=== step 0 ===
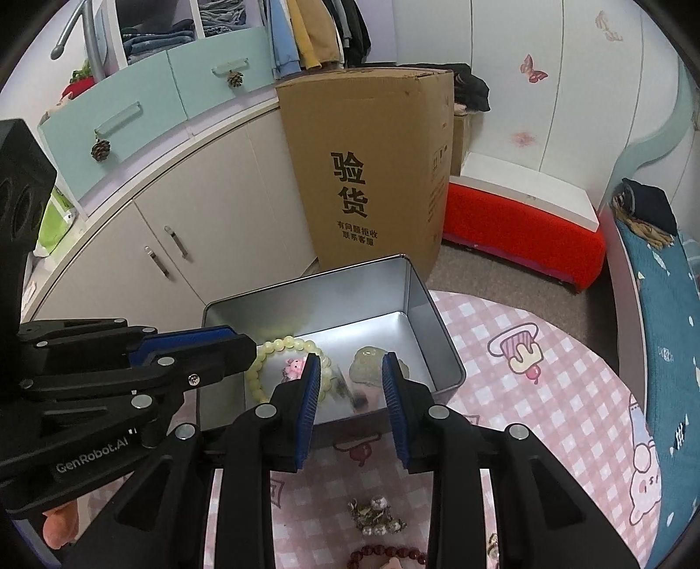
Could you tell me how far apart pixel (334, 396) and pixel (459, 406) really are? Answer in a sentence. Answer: Measured point to point, pixel (334, 396) and pixel (459, 406) are 9.1 centimetres apart.
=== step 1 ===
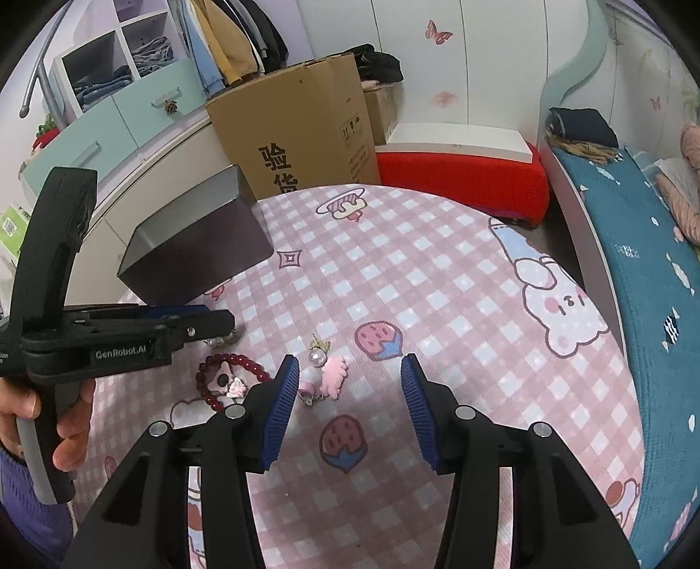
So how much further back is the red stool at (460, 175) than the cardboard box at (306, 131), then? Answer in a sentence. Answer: The range offset of the red stool at (460, 175) beyond the cardboard box at (306, 131) is 30.4 centimetres.
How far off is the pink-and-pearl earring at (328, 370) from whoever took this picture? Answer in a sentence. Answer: The distance between the lens and the pink-and-pearl earring at (328, 370) is 15.6 centimetres.
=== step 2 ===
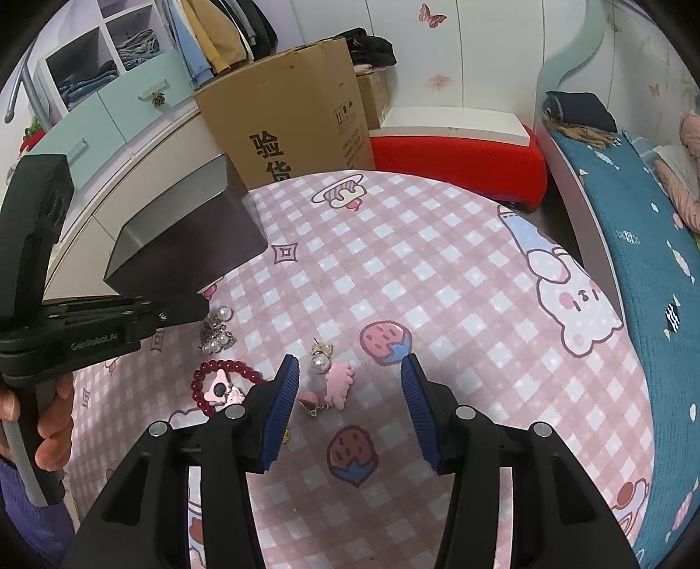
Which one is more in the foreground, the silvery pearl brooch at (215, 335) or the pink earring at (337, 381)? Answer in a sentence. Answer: The silvery pearl brooch at (215, 335) and the pink earring at (337, 381) differ in depth, and the closer of them is the pink earring.
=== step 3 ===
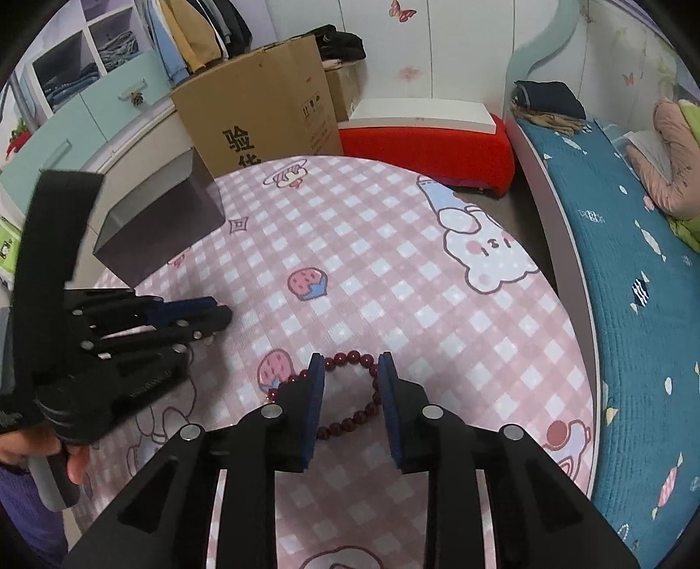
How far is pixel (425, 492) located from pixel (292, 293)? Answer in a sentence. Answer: distance from pixel (425, 492) to pixel (292, 293) is roughly 15.3 centimetres
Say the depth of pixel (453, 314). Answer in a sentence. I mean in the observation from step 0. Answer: The camera sees pixel (453, 314) at a depth of 21.8 centimetres.
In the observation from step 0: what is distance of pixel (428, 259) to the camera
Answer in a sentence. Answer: The photo places pixel (428, 259) at a depth of 100.6 centimetres.
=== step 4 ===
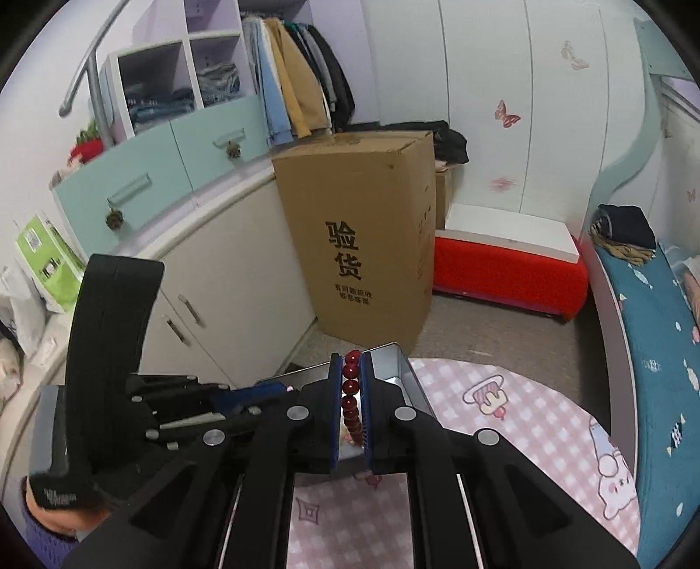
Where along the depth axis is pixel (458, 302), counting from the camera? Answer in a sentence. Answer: The range from the camera to pixel (458, 302) is 128.6 centimetres.
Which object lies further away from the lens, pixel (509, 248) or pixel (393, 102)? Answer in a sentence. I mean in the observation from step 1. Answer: In terms of distance to the camera, between pixel (509, 248) and pixel (393, 102) the larger belongs to pixel (393, 102).
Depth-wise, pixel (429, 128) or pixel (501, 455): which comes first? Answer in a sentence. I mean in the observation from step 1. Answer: Weighing pixel (429, 128) against pixel (501, 455) for camera distance, the nearer is pixel (501, 455).
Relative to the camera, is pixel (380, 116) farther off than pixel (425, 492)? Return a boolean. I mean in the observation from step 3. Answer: True
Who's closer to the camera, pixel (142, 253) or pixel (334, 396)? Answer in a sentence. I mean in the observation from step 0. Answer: Of the two, pixel (142, 253) and pixel (334, 396), the one nearest the camera is pixel (334, 396).
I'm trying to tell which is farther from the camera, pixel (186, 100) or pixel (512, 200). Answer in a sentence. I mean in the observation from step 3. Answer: Depth comparison of pixel (186, 100) and pixel (512, 200): the farther is pixel (512, 200).
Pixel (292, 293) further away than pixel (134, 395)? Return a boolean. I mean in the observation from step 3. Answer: True
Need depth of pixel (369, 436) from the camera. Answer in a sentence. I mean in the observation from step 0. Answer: The range from the camera to pixel (369, 436) is 16.5 centimetres.
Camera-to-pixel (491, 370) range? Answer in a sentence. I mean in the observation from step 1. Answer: Pixel (491, 370) is at a depth of 13.8 centimetres.
